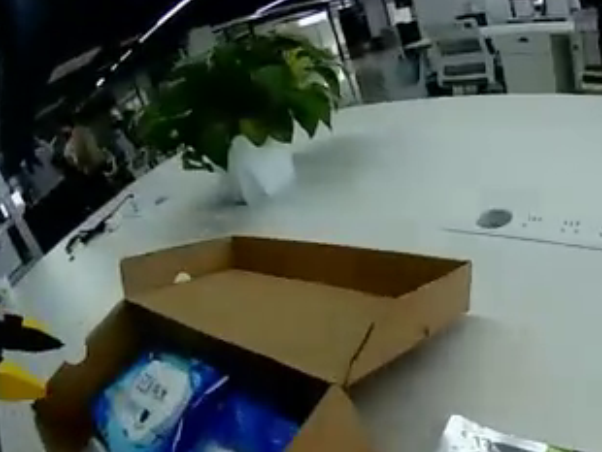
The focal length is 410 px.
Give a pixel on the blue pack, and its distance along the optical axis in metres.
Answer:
(195, 419), 0.252 metres

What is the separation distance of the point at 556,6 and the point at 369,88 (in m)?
2.692

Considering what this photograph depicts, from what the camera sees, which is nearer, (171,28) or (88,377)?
(88,377)

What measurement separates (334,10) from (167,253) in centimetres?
638.8

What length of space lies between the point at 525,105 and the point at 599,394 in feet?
2.388

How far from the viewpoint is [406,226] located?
1.544ft

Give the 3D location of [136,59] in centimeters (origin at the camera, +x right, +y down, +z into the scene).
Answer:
(-288.0, -282.6, 609.2)

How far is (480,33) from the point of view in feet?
8.735

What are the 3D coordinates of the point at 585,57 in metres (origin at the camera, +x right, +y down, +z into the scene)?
(1.820, -1.302, 2.179)

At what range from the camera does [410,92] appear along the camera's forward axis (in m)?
4.473

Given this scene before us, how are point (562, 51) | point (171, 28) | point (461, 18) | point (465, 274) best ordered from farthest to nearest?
point (171, 28), point (461, 18), point (562, 51), point (465, 274)

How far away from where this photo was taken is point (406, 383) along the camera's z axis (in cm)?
27.3

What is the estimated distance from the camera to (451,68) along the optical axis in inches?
116.59

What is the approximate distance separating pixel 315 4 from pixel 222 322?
21.867 feet

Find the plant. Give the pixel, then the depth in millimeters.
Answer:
(253, 90), 629 millimeters

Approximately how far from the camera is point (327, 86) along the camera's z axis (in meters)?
0.704

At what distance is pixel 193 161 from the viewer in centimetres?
72.6

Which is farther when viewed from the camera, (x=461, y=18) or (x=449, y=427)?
(x=461, y=18)

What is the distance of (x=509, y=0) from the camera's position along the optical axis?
4437 mm
